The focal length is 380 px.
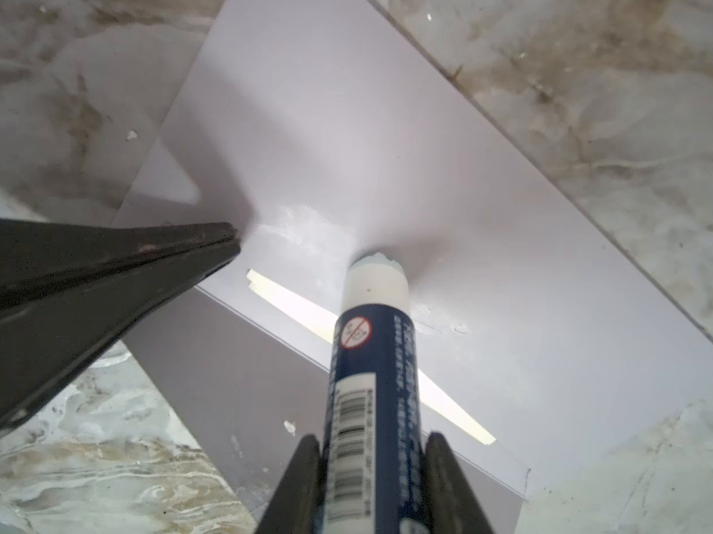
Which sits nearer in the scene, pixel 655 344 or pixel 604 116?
pixel 604 116

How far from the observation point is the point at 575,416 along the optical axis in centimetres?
17.0

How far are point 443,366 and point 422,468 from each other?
0.076 metres

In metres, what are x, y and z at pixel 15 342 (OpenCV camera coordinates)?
(-0.069, 0.014, 0.083)

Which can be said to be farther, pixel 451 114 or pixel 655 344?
pixel 655 344

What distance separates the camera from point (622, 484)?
0.190 meters

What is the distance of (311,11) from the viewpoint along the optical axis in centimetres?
10.0

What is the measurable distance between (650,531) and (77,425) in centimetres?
29.7

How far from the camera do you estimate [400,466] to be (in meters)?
0.084

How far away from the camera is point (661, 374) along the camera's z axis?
15.4 cm

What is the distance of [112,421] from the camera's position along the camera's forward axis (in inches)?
7.71

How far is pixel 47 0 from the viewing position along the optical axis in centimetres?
10.5

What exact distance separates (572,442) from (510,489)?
0.135 ft

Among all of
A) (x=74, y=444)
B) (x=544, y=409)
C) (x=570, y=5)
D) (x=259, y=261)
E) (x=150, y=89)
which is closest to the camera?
(x=570, y=5)

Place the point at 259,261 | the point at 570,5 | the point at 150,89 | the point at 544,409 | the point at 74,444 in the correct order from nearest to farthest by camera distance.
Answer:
the point at 570,5
the point at 150,89
the point at 259,261
the point at 544,409
the point at 74,444

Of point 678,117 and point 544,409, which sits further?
point 544,409

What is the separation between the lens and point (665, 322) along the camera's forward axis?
0.141 meters

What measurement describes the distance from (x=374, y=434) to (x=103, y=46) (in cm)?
12.3

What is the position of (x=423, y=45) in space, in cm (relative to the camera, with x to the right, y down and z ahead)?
(1.9, -5.8, 10.2)

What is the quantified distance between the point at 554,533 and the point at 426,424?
10.9 centimetres

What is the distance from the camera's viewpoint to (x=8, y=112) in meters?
0.122

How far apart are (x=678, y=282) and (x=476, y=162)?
86mm

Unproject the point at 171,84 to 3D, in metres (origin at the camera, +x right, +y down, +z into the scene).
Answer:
(-0.055, -0.051, 0.113)
